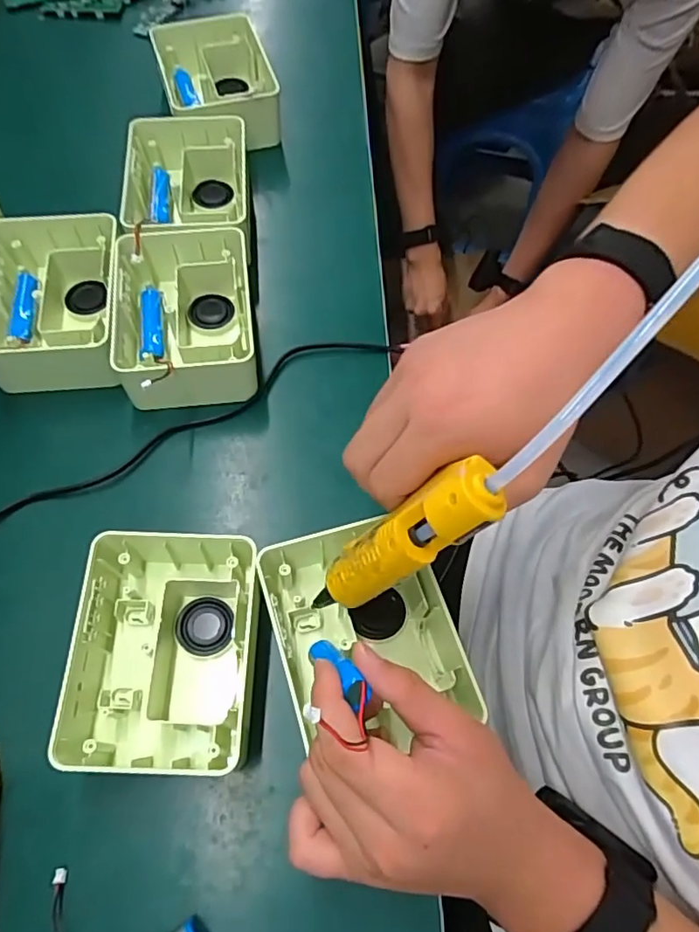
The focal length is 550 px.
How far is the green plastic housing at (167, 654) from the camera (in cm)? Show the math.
Edge pixels: (152, 532), (152, 774)
Physical size ~ 15.2 cm
Size in pixels = 774 - 532 = 242 px
Distance from the camera = focal length * physical size / size in pixels = 550 * 15.2 / 242 = 34.5 cm
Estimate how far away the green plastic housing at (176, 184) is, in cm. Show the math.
Edge pixels: (122, 179), (249, 179)
Physical size ~ 11.4 cm
Size in pixels = 249 - 122 = 127 px
Distance from the camera = focal length * physical size / size in pixels = 550 * 11.4 / 127 = 49.4 cm
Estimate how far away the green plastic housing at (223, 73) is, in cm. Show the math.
Edge pixels: (247, 15), (248, 150)
Physical size ~ 13.6 cm
Size in pixels = sqrt((248 - 247)**2 + (150 - 15)**2) = 135 px
Distance from the camera = focal length * physical size / size in pixels = 550 * 13.6 / 135 = 55.4 cm
